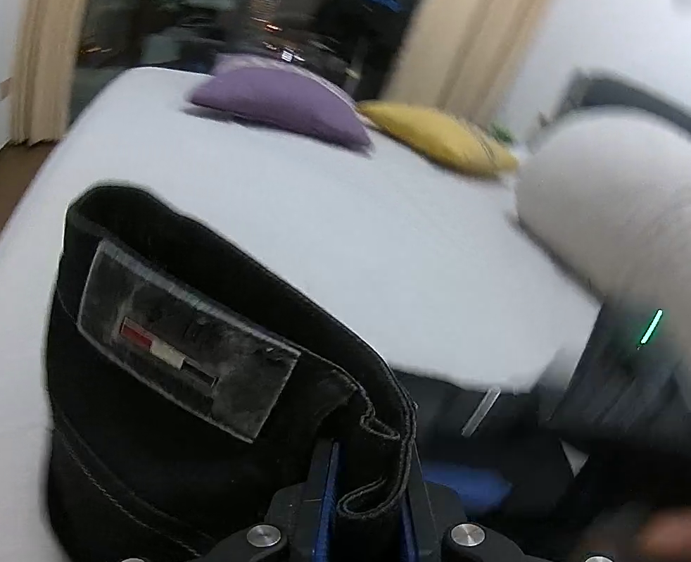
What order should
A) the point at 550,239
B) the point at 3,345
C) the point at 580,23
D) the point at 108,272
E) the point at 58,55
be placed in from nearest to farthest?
the point at 108,272 < the point at 3,345 < the point at 550,239 < the point at 58,55 < the point at 580,23

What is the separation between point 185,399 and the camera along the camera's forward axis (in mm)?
122

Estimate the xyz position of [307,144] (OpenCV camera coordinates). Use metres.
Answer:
(-0.079, -0.279, 0.857)

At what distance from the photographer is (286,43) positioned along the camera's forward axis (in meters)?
2.61

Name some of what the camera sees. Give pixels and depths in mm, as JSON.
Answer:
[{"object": "yellow pillow", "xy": [440, 132], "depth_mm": 1107}, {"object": "pale bolster", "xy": [658, 225], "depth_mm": 608}, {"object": "purple pillow", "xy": [276, 98], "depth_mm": 837}, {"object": "white bed", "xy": [307, 217], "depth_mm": 562}]

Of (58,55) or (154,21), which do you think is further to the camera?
(154,21)

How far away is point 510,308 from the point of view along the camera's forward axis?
21.43 inches

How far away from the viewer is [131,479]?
121 millimetres

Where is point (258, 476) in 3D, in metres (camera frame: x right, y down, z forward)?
(-0.027, 0.059, 0.122)

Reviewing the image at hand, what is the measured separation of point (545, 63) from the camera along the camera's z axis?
8.125 ft

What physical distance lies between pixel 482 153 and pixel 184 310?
1.08m

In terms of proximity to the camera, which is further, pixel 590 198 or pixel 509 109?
pixel 509 109

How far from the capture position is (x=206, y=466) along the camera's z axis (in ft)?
0.40

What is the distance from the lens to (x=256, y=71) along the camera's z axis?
0.89m

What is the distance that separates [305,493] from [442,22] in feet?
9.14

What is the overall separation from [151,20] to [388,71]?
1756mm

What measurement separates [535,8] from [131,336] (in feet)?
10.74

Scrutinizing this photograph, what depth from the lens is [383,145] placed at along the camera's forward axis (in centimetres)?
107.5
